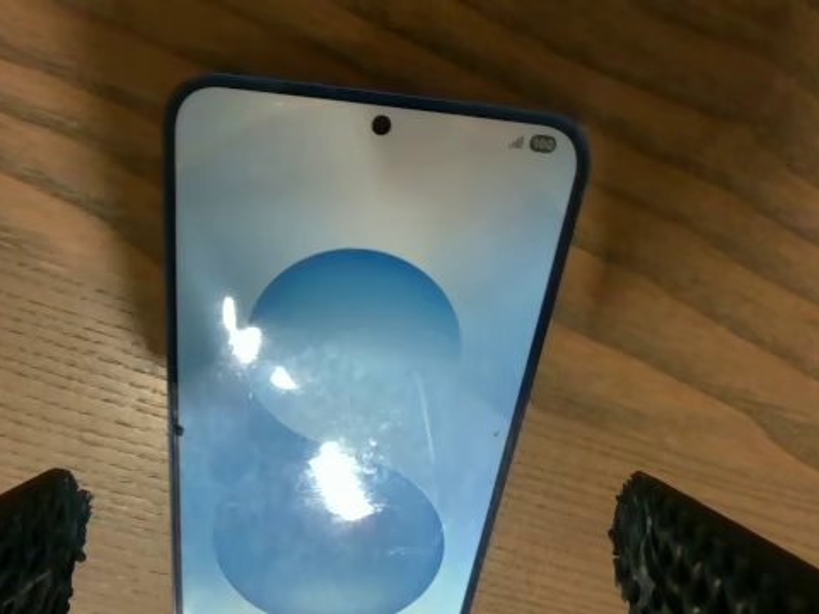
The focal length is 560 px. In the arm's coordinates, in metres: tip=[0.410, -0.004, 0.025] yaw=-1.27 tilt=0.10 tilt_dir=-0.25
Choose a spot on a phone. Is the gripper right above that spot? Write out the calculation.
Phone: pixel (371, 215)
Where the gripper would land: (343, 423)
Error right in the picture ~ 0.005 m
Error up in the picture ~ 0.046 m
Picture right, in the arm's axes = (cos(yaw), sin(yaw)) = (cos(-1.27), sin(-1.27)) = (0.296, -0.955)
Picture up, in the arm's axes = (-sin(yaw), cos(yaw)) = (0.955, 0.296)
Move = error right * picture right + error up * picture up = 0.005 * (0.296, -0.955) + 0.046 * (0.955, 0.296) = (0.045, 0.009) m
Goal = tip + move = (0.410, -0.004) + (0.045, 0.009) = (0.455, 0.005) m
Length of the move = sqrt(0.045**2 + 0.009**2) = 0.046 m
Lined up (within 0.02 m)? 0.046 >= 0.02, so no
